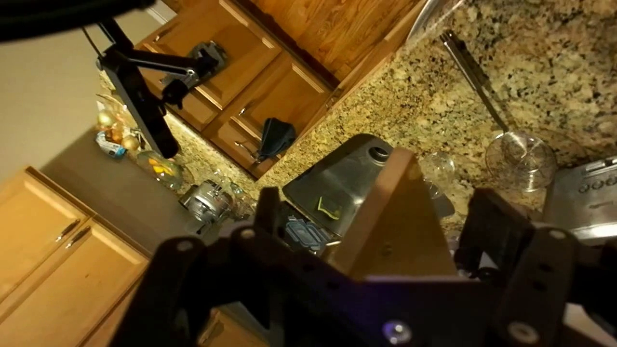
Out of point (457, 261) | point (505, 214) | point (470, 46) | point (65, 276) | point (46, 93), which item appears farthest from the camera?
point (46, 93)

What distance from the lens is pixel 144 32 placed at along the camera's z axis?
229.2cm

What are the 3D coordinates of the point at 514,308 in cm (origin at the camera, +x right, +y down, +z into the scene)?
(4.3, 2.9, 7.5)

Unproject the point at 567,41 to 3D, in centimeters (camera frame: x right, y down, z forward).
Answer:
(42.7, -22.2, 59.0)

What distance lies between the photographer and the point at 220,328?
168.2 centimetres

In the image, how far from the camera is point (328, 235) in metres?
1.721

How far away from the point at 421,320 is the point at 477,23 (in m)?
0.696

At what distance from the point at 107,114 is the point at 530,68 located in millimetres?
2153

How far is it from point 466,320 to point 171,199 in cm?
230.9

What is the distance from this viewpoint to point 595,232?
605mm

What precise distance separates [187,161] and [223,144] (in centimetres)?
31.0

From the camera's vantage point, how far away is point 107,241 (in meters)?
1.653

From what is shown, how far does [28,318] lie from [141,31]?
1735 millimetres

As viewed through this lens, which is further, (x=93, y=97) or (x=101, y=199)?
(x=93, y=97)

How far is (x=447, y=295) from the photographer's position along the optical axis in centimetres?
9.1

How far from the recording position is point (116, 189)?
207.4cm

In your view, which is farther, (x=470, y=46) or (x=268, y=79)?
(x=268, y=79)

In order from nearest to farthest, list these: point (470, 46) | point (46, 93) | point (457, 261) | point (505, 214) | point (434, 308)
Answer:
point (434, 308)
point (505, 214)
point (470, 46)
point (457, 261)
point (46, 93)

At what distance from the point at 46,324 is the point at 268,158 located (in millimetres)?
1178

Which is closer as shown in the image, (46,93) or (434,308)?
(434,308)

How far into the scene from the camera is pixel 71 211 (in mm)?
1662

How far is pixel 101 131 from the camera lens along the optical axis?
2.087 meters

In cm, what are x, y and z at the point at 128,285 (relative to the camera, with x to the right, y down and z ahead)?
(-82.9, 50.7, 160.8)
